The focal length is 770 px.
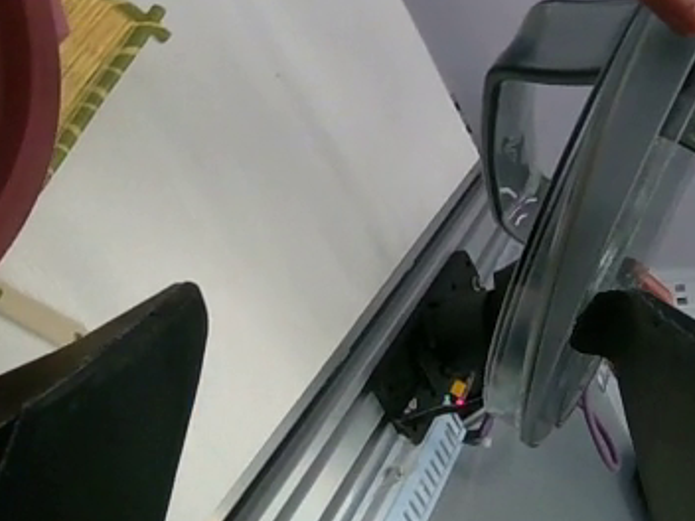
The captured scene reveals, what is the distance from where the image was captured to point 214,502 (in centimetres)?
46.2

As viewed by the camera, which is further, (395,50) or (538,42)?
(395,50)

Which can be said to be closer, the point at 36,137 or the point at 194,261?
the point at 36,137

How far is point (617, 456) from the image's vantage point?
0.907 m

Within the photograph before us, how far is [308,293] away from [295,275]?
1.7 cm

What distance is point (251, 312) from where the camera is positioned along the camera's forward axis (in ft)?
1.690

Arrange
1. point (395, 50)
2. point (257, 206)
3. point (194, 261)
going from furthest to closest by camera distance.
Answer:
point (395, 50) > point (257, 206) > point (194, 261)

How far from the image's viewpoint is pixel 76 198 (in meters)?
0.432

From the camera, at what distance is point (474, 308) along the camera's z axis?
62.8 cm

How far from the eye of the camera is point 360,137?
657mm

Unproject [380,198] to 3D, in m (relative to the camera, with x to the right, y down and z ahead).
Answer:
(0.029, -0.054, 0.657)

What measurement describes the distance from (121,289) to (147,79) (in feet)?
0.447

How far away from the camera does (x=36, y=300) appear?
15.85 inches

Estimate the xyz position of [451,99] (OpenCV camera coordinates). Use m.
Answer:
(0.110, -0.171, 0.801)

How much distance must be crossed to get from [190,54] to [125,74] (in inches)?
2.33

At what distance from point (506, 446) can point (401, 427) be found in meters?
0.175

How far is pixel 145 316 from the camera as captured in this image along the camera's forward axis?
0.126 m

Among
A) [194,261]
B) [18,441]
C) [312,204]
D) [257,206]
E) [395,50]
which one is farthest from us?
[395,50]

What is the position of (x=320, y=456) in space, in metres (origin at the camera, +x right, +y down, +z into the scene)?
(-0.017, 0.132, 0.536)

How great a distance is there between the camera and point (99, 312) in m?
0.430

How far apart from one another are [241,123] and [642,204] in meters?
0.445

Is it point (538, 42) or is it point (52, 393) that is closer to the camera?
point (52, 393)

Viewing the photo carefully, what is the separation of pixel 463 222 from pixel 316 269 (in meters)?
0.227
